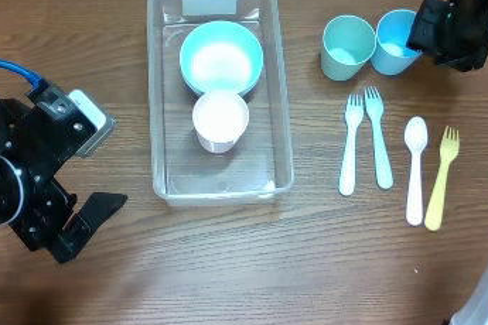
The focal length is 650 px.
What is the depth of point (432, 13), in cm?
84.2
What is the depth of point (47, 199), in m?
0.517
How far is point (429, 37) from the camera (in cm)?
83.7
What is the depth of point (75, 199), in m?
0.515
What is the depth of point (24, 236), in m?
0.534
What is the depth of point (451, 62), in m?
0.852
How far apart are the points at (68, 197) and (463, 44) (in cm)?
53.5
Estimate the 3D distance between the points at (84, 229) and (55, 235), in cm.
3.0
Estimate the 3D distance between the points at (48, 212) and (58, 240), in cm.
3.7
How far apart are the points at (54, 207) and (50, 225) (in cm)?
1.6
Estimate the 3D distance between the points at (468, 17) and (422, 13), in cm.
9.8
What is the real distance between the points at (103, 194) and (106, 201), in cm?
1.3
